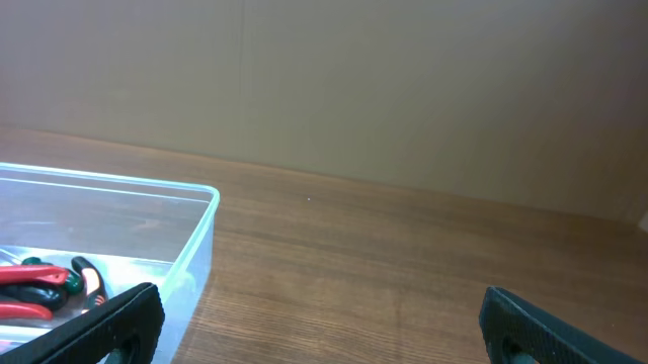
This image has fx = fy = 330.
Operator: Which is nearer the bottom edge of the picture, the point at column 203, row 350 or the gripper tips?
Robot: The point at column 203, row 350.
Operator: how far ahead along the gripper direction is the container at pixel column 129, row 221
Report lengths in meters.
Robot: 0.219m.
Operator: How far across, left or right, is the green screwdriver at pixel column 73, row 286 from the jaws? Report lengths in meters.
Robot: Left 0.230m.
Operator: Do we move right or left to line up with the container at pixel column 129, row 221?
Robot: Left.
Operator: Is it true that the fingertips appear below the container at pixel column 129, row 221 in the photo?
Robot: Yes.
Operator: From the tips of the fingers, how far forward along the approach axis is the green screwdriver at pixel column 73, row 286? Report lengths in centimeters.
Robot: 16.0cm.
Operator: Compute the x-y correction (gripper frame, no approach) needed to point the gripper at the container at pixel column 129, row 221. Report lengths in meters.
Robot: Left 0.202m, down 0.110m.
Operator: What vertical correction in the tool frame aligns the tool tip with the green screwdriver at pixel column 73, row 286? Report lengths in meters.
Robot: Down 0.143m.
